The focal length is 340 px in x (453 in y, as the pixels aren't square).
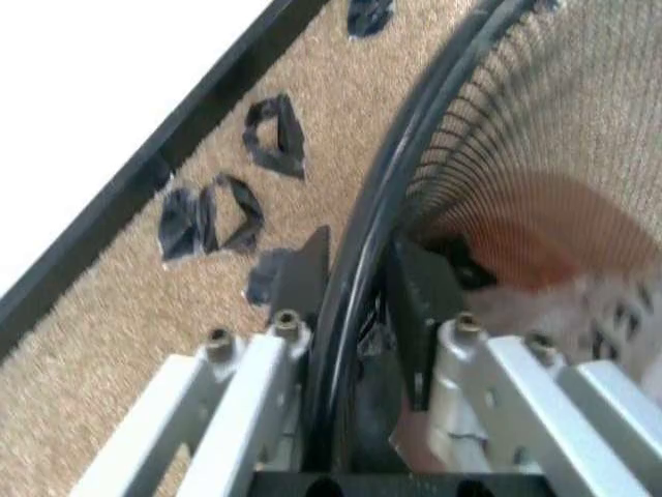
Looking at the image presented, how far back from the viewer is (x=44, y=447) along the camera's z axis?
12.47 inches

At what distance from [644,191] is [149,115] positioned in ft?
1.528

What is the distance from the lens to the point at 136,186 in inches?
12.08

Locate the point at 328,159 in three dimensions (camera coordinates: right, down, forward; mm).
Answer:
(-1, -71, 346)

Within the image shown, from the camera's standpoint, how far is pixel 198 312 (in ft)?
1.085

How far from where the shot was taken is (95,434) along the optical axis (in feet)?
1.045

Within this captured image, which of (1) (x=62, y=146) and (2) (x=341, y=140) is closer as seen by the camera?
(1) (x=62, y=146)

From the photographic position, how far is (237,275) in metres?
0.335

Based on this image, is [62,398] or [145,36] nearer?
[145,36]

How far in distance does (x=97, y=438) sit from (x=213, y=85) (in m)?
0.272

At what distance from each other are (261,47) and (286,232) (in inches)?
5.30

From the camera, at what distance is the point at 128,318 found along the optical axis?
1.080 ft

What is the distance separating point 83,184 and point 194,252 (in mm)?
101

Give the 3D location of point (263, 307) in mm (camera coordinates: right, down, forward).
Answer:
(-65, 40, 333)

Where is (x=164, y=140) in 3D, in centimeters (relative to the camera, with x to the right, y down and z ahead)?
(-14.7, -7.5, 30.0)

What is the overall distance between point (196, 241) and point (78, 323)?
0.128 m

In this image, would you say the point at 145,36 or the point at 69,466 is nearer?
the point at 145,36

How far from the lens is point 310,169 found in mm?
345

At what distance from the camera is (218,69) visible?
301mm

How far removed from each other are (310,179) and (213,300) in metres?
0.132

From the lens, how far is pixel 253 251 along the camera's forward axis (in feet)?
1.105
